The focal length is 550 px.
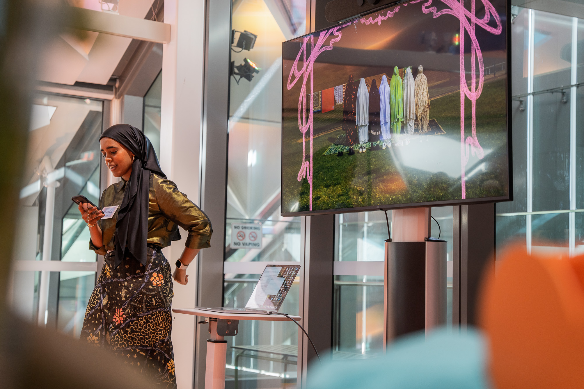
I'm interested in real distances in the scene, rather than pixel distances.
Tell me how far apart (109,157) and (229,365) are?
1643mm

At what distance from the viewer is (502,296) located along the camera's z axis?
0.21 metres

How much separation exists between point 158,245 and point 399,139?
121 centimetres

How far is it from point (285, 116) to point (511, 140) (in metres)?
1.26

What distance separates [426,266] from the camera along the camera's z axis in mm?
1955

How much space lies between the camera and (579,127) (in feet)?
6.47

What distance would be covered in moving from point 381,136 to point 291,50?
2.72 ft

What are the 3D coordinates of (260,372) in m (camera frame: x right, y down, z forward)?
(-0.19, 1.09, 3.36)

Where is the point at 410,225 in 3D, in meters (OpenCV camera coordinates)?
(0.45, 0.12, 2.09)

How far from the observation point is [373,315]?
108 inches

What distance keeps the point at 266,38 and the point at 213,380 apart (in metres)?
2.26

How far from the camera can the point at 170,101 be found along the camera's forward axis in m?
3.68

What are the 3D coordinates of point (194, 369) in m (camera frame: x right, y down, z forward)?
(-0.62, 1.11, 3.48)

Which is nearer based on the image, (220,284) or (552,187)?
(552,187)

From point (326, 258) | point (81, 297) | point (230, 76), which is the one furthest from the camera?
point (81, 297)

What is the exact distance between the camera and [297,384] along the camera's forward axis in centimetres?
293

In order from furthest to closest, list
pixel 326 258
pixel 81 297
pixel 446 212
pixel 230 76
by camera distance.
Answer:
pixel 81 297 > pixel 230 76 > pixel 326 258 > pixel 446 212

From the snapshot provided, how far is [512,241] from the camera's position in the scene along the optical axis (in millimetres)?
2116

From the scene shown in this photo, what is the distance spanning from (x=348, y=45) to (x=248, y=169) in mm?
1478

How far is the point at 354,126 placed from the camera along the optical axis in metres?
2.27

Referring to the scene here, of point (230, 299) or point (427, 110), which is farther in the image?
point (230, 299)

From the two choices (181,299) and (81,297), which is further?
(81,297)

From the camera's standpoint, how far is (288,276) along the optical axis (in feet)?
8.05
